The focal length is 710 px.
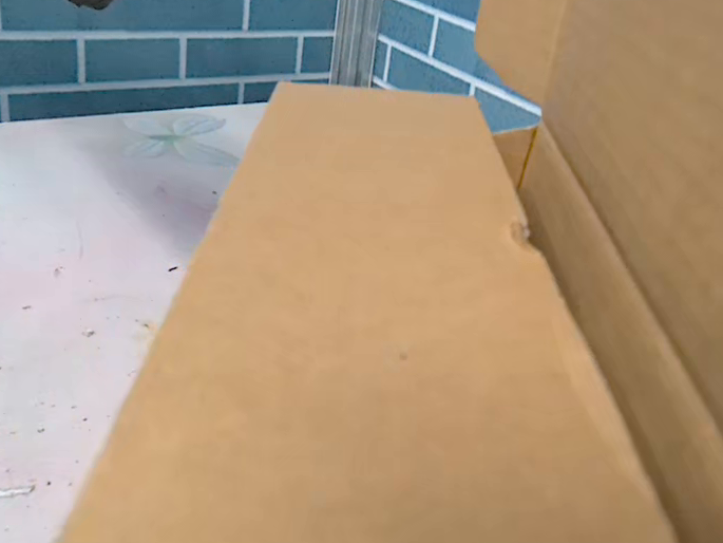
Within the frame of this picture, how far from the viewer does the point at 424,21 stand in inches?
27.19

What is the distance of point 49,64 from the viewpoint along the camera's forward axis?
0.598 metres

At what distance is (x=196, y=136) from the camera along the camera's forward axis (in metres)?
0.570

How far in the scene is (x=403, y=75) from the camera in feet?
2.388

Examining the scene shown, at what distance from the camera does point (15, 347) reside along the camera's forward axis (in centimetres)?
32.2

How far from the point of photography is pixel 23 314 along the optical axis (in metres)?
0.344

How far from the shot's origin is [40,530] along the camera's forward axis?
0.796 feet

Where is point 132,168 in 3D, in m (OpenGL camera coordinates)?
(-0.160, 0.066, -0.503)

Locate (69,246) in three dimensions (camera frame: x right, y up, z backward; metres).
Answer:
(-0.165, 0.012, -0.403)

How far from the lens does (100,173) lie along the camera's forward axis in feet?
1.609

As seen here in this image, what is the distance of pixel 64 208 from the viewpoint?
1.446 feet
